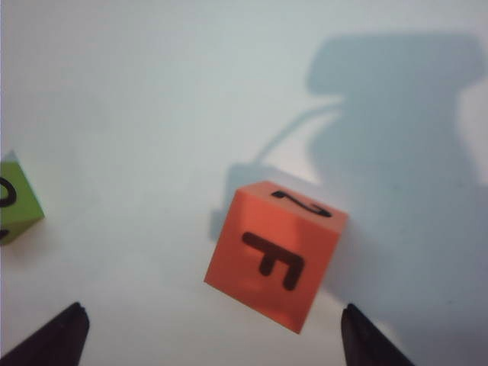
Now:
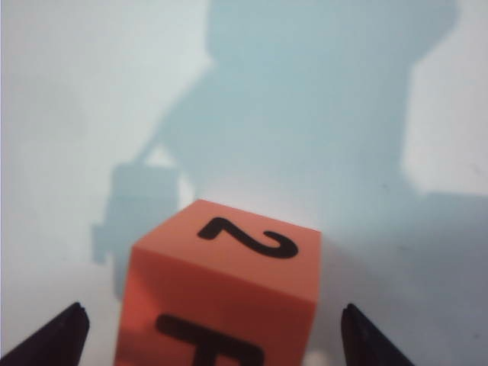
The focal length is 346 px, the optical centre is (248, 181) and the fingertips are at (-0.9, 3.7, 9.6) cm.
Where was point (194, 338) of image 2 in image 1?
[264, 248]
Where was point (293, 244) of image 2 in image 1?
[329, 213]
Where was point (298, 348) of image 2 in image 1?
[326, 259]
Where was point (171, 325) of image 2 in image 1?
[251, 239]
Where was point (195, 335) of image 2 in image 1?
[265, 247]
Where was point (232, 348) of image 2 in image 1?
[286, 257]
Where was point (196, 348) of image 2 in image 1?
[264, 255]
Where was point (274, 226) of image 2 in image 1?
[317, 203]
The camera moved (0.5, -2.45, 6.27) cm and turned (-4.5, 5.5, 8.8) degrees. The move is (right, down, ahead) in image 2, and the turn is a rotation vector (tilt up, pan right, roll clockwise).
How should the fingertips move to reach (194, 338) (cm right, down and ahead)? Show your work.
Match in image 1: (264, 248)
Lens distortion: small
With the camera's turn undone = (264, 248) rotated by (4.5, -5.5, -8.8) degrees = (239, 220)
Parallax in y = 220 - 338 = -118 px
Pixels from centre = 220 - 181 = 39 px
Depth = (focal length · move down - pixels from centre · move ahead) / parallax = (346 · (-2.45) - 39 · 6.27) / (-118) = (-847.7 - 244.53) / (-118) = -1092.23 / (-118) = 9.3 cm
Right of the camera = (x - centre x) · depth / focal length = (194 - 248) · 9.3 / 346 = -1.5 cm
Down from the camera = (y - centre y) · depth / focal length = (338 - 181) · 9.3 / 346 = 4.2 cm
Offset = (right, down, depth) - fingertips = (-1.5, 4.2, 9.3) - (-0.9, 3.7, 9.6) = (-0.6, 0.5, -0.3) cm
Between the fingers? yes
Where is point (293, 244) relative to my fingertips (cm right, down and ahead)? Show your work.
Match in image 1: (329, 213)
Lens distortion: small
With the camera's turn undone = (329, 213) rotated by (4.5, -5.5, -8.8) degrees = (296, 176)
Parallax in y = 176 - 244 = -68 px
Pixels from centre = 176 - 181 = -5 px
Depth = (focal length · move down - pixels from centre · move ahead) / parallax = (346 · (-2.45) - (-5) · 6.27) / (-68) = (-847.7 - (-31.35)) / (-68) = -816.35 / (-68) = 12.0 cm
Right of the camera = (x - centre x) · depth / focal length = (293 - 248) · 12.0 / 346 = 1.6 cm
Down from the camera = (y - centre y) · depth / focal length = (244 - 181) · 12.0 / 346 = 2.2 cm
Offset = (right, down, depth) - fingertips = (1.6, 2.2, 12.0) - (-0.9, 3.7, 9.6) = (2.5, -1.5, 2.4) cm
Between the fingers? no
